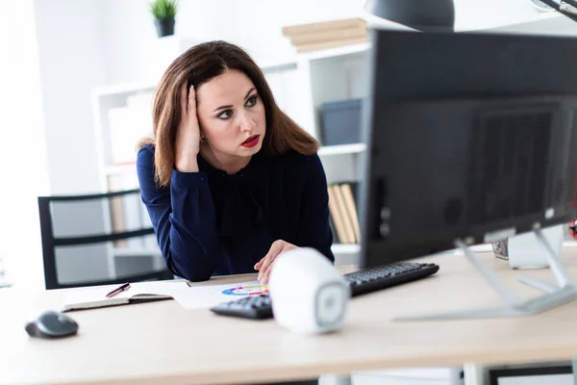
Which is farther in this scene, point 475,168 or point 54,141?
point 54,141

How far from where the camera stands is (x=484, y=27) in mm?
2256

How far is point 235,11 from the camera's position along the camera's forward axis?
9.99 feet

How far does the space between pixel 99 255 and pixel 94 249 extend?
0.04m

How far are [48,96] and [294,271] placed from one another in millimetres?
2629

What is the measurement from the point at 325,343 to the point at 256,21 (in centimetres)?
243

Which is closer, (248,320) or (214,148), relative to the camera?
(248,320)

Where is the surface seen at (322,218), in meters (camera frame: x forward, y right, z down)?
(1.66, 0.09, 0.07)

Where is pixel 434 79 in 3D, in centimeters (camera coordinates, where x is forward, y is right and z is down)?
(80, 18, -14)

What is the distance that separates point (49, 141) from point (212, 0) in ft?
3.45

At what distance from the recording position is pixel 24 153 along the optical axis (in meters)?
3.07

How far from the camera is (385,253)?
786mm

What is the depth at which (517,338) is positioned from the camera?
743mm

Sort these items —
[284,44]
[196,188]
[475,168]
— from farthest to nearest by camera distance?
[284,44] → [196,188] → [475,168]

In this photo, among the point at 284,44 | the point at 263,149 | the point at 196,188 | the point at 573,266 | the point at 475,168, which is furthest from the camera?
the point at 284,44

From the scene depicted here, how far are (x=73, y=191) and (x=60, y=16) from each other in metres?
0.88

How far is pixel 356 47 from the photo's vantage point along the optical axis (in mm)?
2430

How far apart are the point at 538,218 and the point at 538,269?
0.92ft

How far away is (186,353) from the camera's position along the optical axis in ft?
2.52

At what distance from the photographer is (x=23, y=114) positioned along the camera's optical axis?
3.07m

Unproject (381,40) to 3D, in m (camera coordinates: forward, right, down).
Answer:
(0.74, 0.11, -0.18)

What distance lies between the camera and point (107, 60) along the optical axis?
3.43 meters
